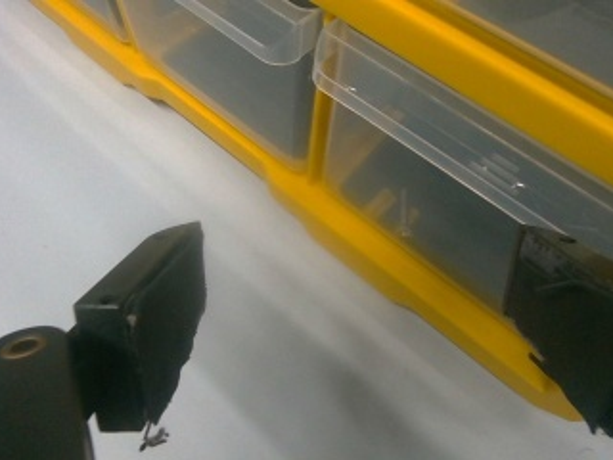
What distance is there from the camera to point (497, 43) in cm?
8.9

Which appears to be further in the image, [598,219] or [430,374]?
[430,374]

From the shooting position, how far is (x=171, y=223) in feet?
0.659

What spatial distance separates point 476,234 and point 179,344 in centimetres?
9.8

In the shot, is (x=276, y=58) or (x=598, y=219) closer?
(x=598, y=219)

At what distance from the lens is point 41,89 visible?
236mm

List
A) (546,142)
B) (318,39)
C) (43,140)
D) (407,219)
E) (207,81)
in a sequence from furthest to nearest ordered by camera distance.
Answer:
(43,140), (207,81), (407,219), (318,39), (546,142)

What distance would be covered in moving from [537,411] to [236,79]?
0.182 meters

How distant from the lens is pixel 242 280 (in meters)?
0.189

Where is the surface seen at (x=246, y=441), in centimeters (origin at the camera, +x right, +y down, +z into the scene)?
(-2.3, 8.1, 15.9)

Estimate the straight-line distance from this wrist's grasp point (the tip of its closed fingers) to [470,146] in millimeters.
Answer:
43

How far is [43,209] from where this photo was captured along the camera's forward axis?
0.201 meters

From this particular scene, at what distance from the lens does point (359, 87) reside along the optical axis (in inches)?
4.43

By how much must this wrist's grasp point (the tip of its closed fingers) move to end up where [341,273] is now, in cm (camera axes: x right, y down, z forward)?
(0.6, 1.2, 8.1)

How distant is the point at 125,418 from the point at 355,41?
0.100 m

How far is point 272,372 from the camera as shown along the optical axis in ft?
0.562

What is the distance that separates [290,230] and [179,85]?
91mm

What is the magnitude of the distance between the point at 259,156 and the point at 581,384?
0.152m

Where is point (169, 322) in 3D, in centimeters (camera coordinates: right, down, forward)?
(-2.6, 1.8, 8.0)

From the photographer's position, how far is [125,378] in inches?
2.72

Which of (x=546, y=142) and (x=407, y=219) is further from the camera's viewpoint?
(x=407, y=219)

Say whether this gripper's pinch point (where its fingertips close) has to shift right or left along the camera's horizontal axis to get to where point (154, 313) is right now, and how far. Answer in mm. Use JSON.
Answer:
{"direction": "left", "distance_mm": 38}

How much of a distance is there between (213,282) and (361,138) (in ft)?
0.308

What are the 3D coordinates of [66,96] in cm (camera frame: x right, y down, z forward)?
(-13.5, -7.5, 23.4)

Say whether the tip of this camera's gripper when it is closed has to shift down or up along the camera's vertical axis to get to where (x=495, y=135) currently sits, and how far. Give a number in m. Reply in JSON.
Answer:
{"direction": "up", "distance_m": 0.031}

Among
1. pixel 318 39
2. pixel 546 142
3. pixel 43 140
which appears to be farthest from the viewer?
pixel 43 140

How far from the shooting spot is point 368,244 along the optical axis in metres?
0.173
